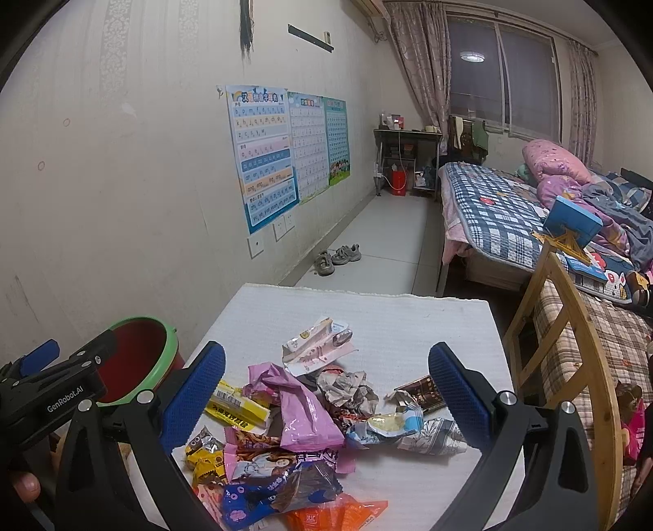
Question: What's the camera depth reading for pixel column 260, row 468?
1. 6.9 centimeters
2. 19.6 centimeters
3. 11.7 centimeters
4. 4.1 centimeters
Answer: 2

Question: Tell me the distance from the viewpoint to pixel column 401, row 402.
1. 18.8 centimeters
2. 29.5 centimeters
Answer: 2

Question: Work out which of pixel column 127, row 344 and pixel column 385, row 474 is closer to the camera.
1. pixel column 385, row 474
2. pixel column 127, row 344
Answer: 1

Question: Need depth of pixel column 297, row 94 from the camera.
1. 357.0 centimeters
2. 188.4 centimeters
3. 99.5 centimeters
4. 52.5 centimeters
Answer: 3

